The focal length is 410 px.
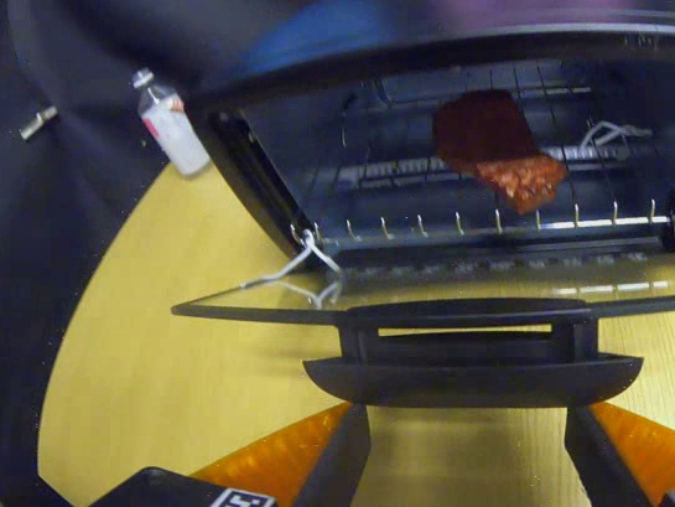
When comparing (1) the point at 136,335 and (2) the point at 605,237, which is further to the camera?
(1) the point at 136,335

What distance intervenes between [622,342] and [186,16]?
0.864m

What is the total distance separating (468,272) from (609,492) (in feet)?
0.671

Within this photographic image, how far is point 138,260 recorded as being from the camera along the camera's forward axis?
45.5cm

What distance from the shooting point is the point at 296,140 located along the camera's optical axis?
265 millimetres

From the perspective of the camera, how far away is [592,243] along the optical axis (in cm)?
21.6

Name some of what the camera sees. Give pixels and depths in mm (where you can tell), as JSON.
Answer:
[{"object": "white cord", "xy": [311, 249]}, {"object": "small white bottle", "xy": [174, 133], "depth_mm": 507}, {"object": "black handle", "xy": [472, 374], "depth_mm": 109}]

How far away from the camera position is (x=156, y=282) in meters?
0.409

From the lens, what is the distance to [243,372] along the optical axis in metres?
0.289

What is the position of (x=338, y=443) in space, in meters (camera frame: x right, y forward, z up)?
(-0.004, 0.118, -0.069)

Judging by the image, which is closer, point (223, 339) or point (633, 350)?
point (633, 350)

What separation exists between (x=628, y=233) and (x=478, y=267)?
10.5cm

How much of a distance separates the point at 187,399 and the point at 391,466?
0.176 meters

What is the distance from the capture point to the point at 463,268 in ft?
0.877

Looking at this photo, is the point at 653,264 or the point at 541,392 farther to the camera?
the point at 653,264

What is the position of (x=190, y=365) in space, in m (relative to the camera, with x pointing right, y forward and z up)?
(-0.130, 0.316, -0.104)

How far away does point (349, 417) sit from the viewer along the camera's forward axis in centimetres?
13.7

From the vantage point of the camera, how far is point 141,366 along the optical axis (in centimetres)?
33.9
